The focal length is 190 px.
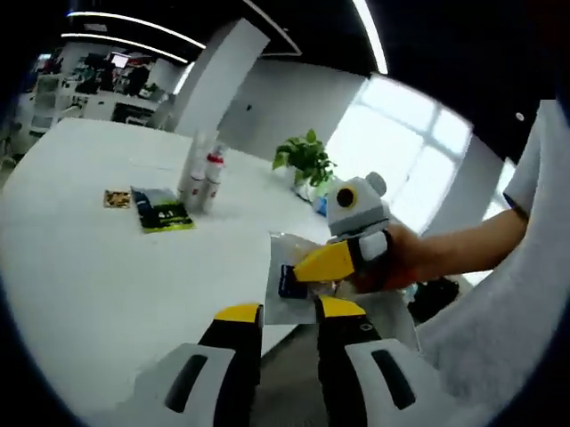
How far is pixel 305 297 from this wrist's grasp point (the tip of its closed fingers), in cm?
1.7

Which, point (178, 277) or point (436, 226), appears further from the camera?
point (436, 226)

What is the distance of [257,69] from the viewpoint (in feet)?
9.991

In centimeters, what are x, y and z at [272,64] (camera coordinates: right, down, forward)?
(-30.8, -296.9, 289.3)

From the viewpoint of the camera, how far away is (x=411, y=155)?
6.416 feet

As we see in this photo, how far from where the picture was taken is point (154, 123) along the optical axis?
144.4 centimetres

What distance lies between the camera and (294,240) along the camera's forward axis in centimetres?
13.2

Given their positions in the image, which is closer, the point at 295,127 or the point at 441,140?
the point at 441,140

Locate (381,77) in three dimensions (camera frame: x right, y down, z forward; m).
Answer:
(1.382, -2.017, 2.011)

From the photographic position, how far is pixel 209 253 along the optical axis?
32.0 centimetres

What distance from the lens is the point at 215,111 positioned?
2.491m

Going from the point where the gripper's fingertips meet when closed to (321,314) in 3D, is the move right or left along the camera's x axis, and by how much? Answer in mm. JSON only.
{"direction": "right", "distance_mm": 20}

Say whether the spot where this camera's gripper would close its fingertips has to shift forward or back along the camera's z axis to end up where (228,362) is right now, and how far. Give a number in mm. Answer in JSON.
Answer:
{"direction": "back", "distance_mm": 73}

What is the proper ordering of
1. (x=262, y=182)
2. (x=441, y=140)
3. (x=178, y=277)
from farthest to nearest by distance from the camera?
(x=441, y=140) → (x=262, y=182) → (x=178, y=277)

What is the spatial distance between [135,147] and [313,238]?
2.472 ft

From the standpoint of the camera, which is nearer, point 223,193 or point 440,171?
point 223,193

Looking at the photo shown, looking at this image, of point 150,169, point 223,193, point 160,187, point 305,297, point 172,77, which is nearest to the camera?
point 305,297

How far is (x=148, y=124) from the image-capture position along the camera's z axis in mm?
1475

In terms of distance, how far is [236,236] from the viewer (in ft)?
1.373

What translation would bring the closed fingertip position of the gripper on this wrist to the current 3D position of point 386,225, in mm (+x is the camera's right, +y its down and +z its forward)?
(115, -37, 71)

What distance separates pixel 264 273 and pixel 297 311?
0.250 metres

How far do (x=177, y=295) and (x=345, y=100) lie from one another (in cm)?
294.0

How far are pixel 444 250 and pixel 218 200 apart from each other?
53.7 cm

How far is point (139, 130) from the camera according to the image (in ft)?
2.193

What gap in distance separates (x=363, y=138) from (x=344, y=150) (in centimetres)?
33.3

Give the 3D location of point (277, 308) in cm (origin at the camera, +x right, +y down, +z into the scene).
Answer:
(-0.7, 6.2, 11.4)

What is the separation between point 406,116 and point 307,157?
1.962 m
